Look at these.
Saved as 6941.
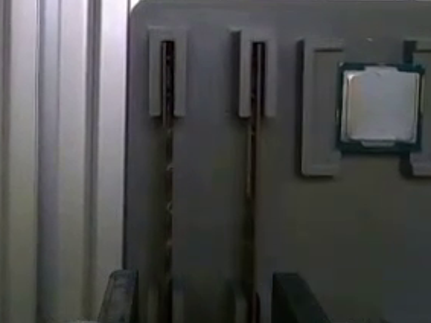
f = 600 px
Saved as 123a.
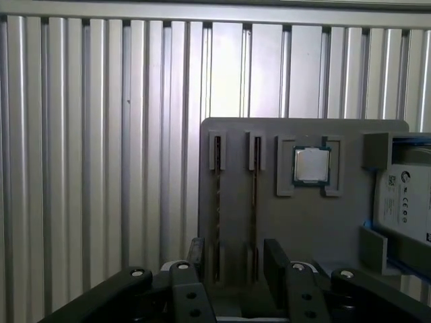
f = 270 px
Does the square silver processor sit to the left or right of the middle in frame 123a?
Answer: right
